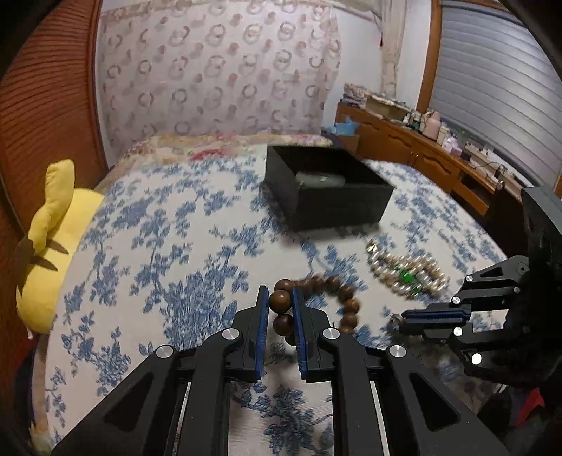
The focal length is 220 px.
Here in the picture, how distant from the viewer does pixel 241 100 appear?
1.705 meters

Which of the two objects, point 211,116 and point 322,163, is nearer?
point 322,163

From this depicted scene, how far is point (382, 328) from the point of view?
0.158 metres

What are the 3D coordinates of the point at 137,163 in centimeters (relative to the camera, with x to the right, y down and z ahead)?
(-74.1, -38.9, 88.5)

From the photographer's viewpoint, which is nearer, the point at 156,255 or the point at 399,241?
the point at 156,255

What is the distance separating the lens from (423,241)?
25.3cm

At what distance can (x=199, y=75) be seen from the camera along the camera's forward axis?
4.609 feet

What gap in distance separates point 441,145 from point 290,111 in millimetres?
1448

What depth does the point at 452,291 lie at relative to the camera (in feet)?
0.624

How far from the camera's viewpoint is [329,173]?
334mm

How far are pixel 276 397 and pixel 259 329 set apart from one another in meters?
0.072

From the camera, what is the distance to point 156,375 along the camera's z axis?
0.053 metres

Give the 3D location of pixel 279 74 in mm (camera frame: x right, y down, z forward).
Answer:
(-11, -1547, 1611)

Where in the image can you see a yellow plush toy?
[53,242]

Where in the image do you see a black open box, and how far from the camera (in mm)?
[328, 191], 208 mm

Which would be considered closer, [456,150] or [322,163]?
[322,163]

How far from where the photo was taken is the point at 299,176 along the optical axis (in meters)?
0.294

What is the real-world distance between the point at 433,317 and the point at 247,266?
0.167 metres

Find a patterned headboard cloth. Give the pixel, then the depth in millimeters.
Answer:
(218, 77), 1479 millimeters

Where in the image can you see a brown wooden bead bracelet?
(328, 298)

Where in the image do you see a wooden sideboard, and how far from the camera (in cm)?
(422,151), 121.0 cm

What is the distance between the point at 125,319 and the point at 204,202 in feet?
0.570

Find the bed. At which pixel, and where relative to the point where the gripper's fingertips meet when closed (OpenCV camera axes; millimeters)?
[395, 228], offset (157, -49, 136)
